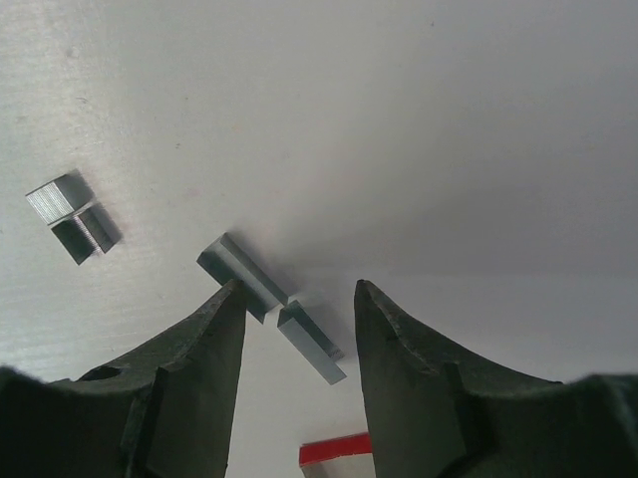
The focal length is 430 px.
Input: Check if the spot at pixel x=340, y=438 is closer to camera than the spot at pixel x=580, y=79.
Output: no
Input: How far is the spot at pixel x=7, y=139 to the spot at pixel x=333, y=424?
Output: approximately 172 millimeters
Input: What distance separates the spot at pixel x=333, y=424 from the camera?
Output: approximately 195 millimeters
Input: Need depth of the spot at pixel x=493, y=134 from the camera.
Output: approximately 141 millimeters
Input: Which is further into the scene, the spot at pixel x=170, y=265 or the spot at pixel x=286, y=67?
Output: the spot at pixel x=170, y=265
